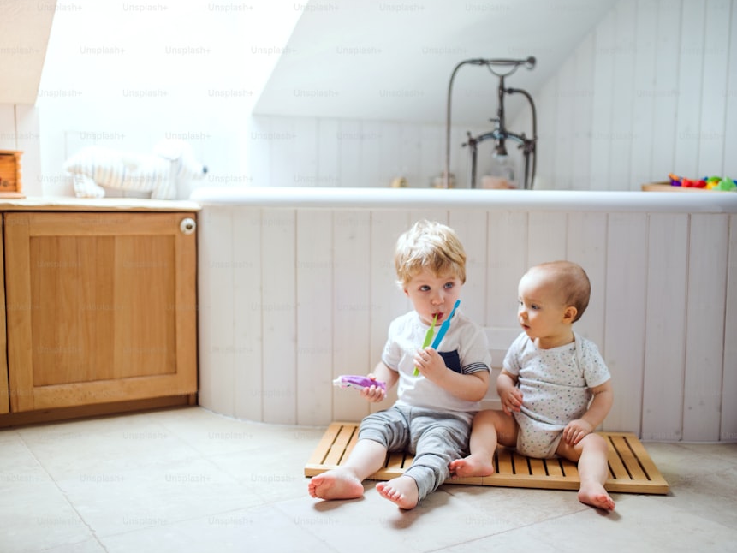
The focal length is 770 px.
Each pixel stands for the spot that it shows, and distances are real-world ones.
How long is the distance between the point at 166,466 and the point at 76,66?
5.06ft

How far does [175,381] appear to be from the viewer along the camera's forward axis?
88.9 inches

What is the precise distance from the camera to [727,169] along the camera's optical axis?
250 cm

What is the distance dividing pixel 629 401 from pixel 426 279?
668mm

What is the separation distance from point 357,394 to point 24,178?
137 centimetres

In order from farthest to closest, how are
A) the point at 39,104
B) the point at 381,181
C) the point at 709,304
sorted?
the point at 381,181
the point at 39,104
the point at 709,304

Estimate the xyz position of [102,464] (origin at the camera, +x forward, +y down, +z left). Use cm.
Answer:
(180, 44, 62)

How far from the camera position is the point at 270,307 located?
2098mm

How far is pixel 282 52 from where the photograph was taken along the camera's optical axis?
8.58ft

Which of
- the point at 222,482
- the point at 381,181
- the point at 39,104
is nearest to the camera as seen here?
the point at 222,482

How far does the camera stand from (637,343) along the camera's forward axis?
200cm

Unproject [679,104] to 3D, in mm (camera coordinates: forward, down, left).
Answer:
(2645, -585, -1058)

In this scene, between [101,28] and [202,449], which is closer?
[202,449]

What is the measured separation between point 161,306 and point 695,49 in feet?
6.30

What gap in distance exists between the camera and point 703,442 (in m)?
2.02

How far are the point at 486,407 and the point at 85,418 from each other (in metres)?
1.13

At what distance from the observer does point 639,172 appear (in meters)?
2.79

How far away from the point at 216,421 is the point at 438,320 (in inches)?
28.9

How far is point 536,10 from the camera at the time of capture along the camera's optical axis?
2735 millimetres

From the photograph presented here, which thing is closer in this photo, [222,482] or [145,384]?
[222,482]

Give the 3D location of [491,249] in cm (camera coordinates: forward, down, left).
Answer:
(200, -7, -32)

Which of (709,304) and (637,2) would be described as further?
(637,2)

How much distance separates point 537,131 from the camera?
127 inches
